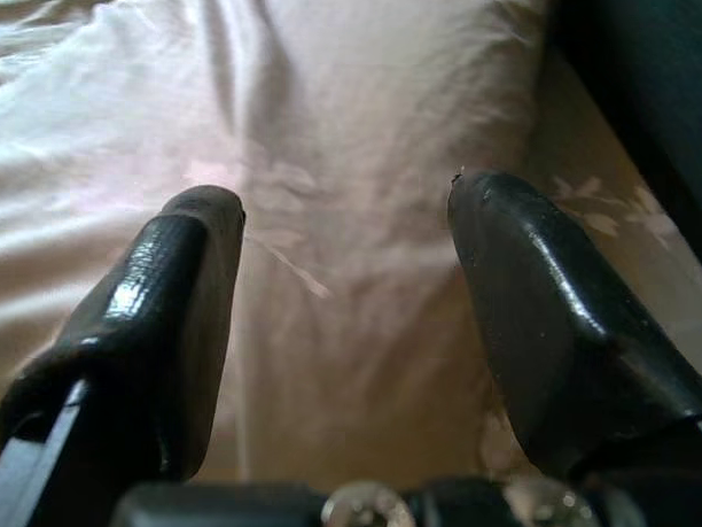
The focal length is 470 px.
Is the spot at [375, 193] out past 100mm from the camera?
Yep

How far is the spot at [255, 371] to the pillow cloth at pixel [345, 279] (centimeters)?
4.6

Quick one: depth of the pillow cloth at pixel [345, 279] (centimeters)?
17.0

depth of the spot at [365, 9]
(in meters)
0.281

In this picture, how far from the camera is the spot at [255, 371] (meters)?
0.152

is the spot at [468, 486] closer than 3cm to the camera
Nope

